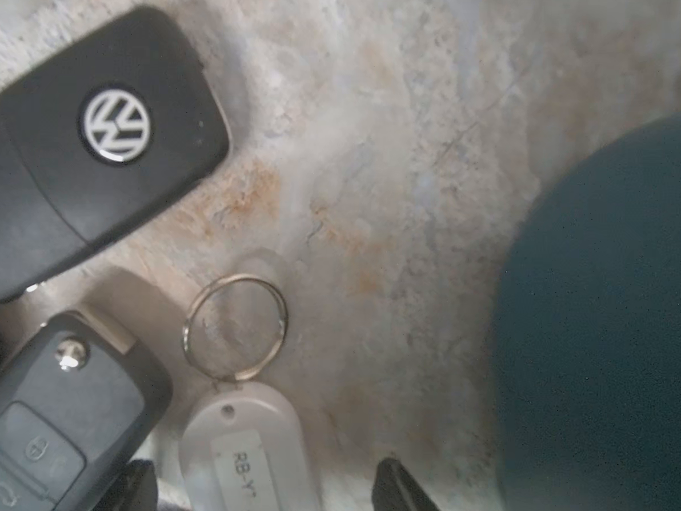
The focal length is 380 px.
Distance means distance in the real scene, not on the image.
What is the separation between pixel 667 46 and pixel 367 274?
85 millimetres

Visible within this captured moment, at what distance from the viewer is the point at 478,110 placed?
0.100 m

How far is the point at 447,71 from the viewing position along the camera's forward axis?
0.317 ft

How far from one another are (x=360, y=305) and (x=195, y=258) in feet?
0.142

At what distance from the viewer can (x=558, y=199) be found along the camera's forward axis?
99 mm

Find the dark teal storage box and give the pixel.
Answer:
(679,337)

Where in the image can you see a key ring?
(233, 326)

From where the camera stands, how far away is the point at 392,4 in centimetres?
9.2

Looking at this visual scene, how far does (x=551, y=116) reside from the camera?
0.340 ft

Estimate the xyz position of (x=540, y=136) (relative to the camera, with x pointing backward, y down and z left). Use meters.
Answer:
(-0.104, -0.027, -0.046)

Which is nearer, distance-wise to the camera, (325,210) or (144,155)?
(144,155)

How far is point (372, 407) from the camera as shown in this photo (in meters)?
0.107

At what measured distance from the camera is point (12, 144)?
0.203ft

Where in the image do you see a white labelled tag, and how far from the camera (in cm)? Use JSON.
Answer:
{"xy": [252, 462], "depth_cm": 9.1}

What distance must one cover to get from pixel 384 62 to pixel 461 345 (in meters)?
0.069

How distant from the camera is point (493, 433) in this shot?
0.114m

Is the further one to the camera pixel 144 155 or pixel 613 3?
pixel 613 3

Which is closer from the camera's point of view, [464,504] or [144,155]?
[144,155]

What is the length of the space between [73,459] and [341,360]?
0.066m

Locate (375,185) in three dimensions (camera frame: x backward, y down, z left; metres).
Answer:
(-0.098, -0.016, -0.007)
